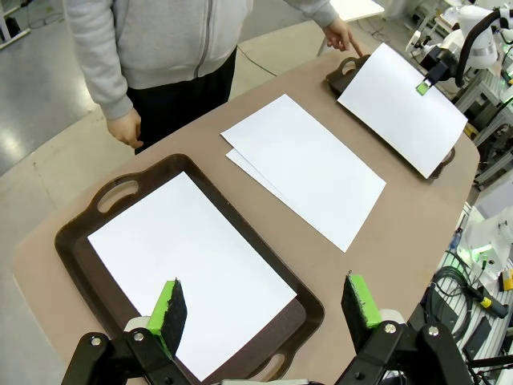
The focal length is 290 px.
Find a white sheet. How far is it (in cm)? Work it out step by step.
Position in the image: (329, 186)
Edge pixels: (250, 116), (364, 219)
Size in pixels = sqrt((364 - 250)^2 + (219 - 116)^2) = 154 px
Physical size ≈ 32.6 cm
Distance from the camera = focal length * physical size / size in pixels = 290 * 32.6 / 154 = 61.4 cm
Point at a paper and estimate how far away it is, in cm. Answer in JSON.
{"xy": [173, 234], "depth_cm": 46.6}
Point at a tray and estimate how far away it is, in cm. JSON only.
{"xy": [296, 322], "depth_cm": 44.0}
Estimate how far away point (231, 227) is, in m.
0.490
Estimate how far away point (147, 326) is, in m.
0.097
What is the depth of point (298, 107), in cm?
65.9
